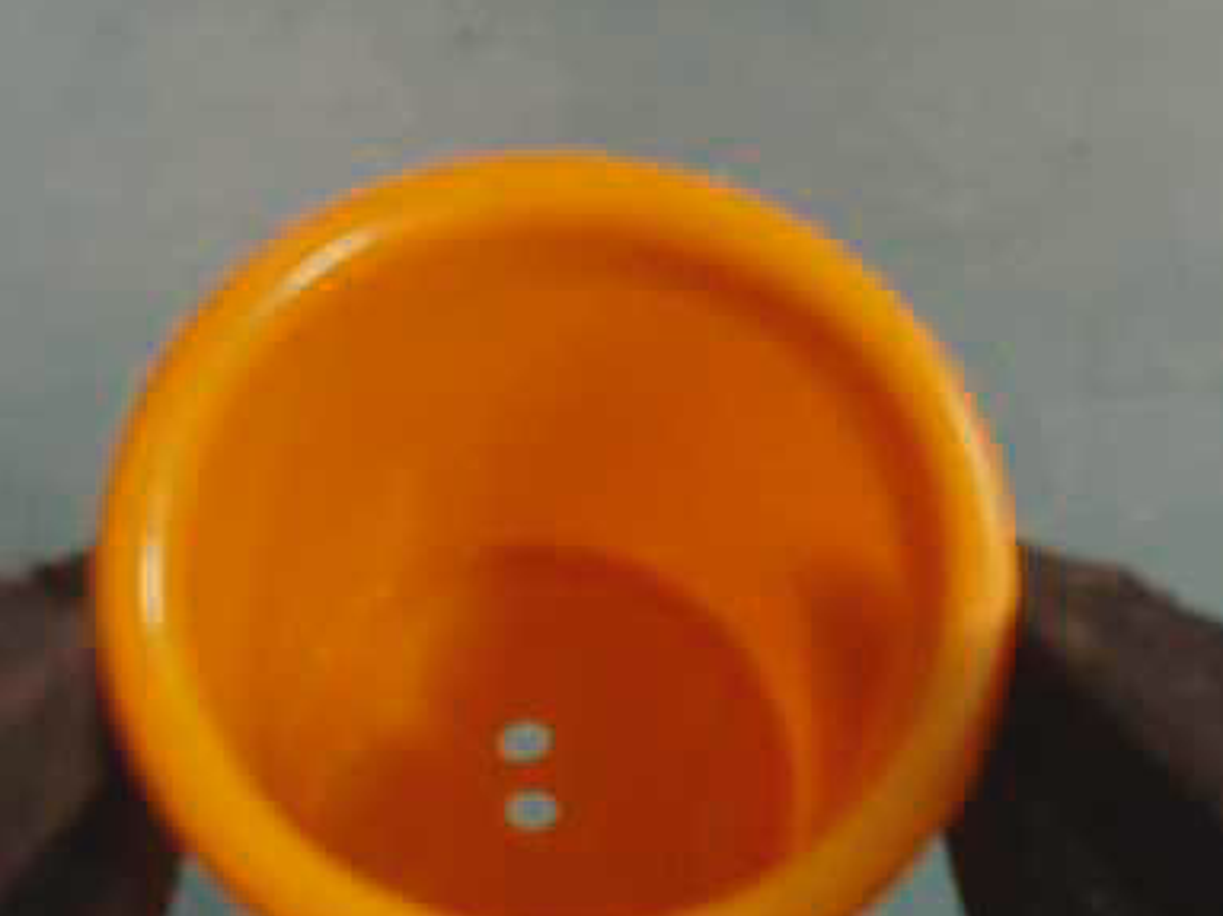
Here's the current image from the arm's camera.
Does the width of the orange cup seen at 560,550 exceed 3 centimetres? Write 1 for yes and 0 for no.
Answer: 1
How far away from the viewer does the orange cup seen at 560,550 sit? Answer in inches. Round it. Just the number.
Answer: 6
